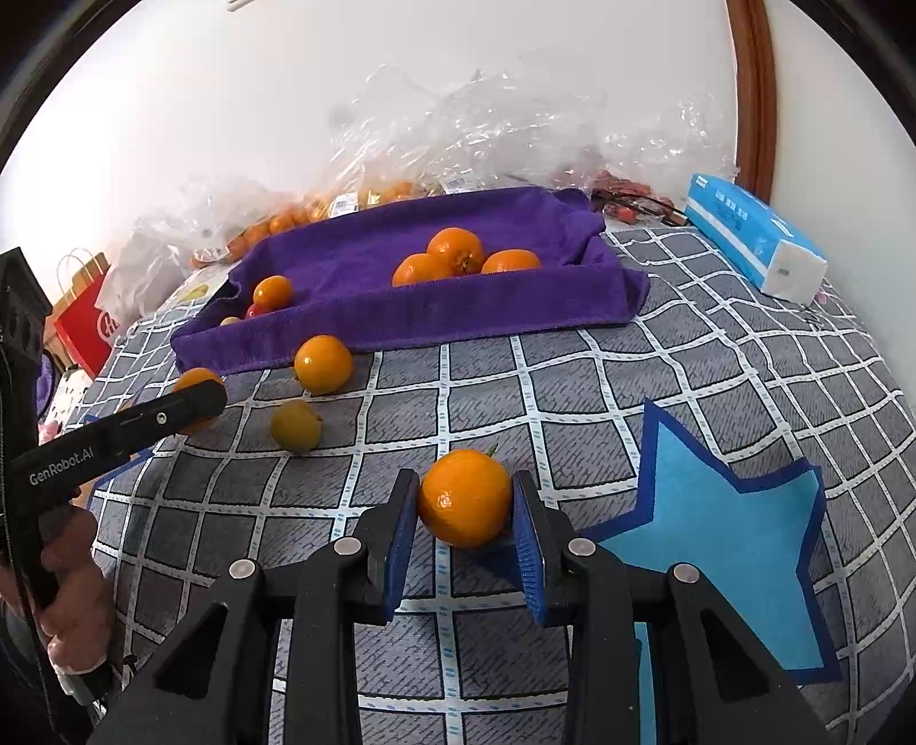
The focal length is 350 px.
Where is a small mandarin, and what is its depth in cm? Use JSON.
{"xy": [465, 497], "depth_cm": 10.4}
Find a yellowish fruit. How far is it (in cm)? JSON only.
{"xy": [296, 426], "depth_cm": 15.7}
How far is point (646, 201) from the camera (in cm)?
33.2
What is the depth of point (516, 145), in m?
0.323
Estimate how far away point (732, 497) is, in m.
0.114
